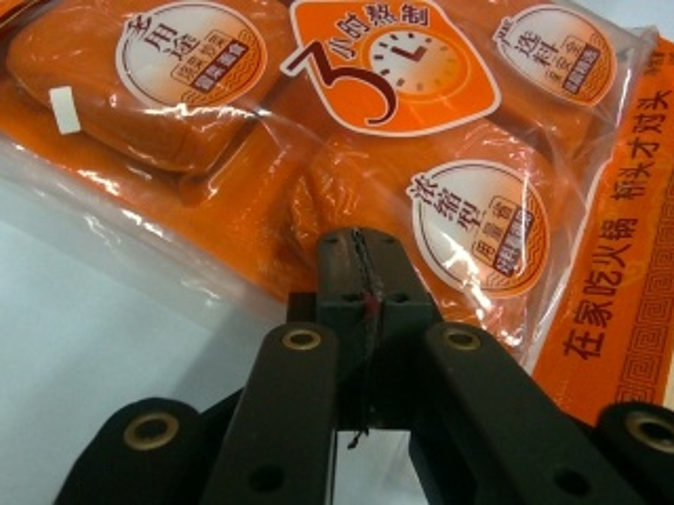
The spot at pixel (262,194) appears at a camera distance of 10 cm.
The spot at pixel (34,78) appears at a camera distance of 10 cm.
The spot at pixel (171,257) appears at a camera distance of 11 cm.
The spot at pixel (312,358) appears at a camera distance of 6 cm.
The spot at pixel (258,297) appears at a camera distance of 11 cm.
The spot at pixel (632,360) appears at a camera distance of 12 cm.
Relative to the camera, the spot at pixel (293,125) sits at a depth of 10 cm.
